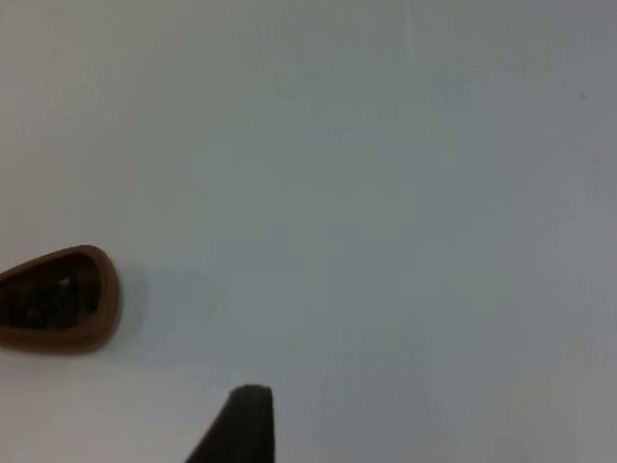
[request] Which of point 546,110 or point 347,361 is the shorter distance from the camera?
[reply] point 347,361
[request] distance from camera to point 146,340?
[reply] 17.7 inches
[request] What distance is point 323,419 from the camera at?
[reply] 16.2 inches
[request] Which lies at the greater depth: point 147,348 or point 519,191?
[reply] point 519,191
